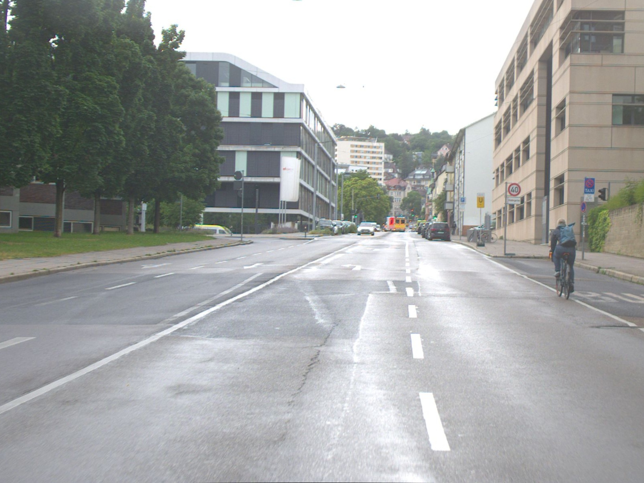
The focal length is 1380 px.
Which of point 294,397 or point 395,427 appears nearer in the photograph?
point 395,427

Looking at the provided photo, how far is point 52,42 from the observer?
57.0 metres

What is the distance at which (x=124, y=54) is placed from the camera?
68681 millimetres

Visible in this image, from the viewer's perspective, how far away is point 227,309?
22137mm

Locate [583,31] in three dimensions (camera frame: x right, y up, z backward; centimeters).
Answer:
(1431, 1140, -7570)

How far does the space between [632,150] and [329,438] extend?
67665mm

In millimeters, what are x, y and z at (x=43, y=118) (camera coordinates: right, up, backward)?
(-11480, 5053, -56744)

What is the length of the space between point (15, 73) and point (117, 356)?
43.3 metres

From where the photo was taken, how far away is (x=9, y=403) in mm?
11326

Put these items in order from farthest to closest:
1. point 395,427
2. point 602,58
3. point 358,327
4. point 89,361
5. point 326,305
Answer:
point 602,58, point 326,305, point 358,327, point 89,361, point 395,427

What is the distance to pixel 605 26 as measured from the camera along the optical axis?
75.4 metres

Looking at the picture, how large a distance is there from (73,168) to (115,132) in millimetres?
2663

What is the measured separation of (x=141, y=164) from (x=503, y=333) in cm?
6100

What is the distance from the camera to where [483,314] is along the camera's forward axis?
21.9 metres

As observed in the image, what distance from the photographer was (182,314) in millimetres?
21165

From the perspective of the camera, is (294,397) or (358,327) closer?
(294,397)

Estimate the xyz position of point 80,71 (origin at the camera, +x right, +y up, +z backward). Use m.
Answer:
(-11.78, 8.25, -67.07)

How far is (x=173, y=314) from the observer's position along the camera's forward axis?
21156 millimetres

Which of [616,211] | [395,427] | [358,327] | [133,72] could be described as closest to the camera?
[395,427]

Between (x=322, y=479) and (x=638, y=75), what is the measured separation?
6964cm

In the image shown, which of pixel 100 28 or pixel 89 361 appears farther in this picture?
pixel 100 28

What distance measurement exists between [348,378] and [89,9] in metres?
46.6

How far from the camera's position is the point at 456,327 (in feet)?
63.2
